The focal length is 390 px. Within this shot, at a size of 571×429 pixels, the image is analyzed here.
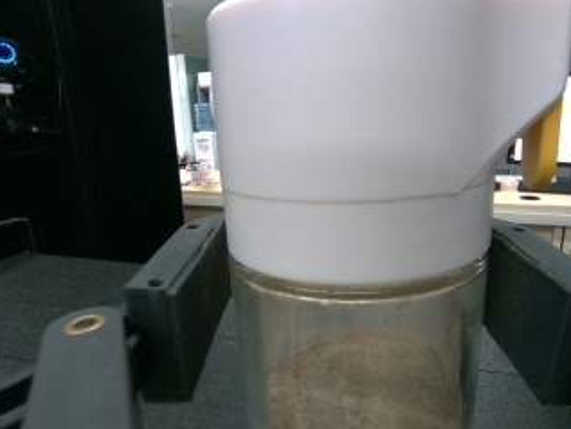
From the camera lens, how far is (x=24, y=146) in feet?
4.09

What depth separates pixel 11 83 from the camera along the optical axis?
119.4cm

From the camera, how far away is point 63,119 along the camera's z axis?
1.31 m

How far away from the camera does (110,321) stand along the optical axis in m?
0.07

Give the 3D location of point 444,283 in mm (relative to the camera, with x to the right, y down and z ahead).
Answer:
(28, 12, 67)

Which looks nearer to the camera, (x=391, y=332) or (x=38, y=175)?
(x=391, y=332)

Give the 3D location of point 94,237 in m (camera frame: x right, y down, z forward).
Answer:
(-0.663, 0.079, 1.414)

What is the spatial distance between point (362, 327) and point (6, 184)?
1.46 meters

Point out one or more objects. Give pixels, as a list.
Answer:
- white-lidded glass jar [355,269]

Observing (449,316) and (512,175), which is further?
(512,175)

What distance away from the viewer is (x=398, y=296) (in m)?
0.07

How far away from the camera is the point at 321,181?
6.2cm

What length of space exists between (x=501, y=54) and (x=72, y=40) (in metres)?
1.57

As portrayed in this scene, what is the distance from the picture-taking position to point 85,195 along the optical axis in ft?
4.50

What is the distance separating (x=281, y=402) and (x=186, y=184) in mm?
1684

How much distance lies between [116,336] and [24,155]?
1464 mm

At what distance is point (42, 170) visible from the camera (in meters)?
1.33
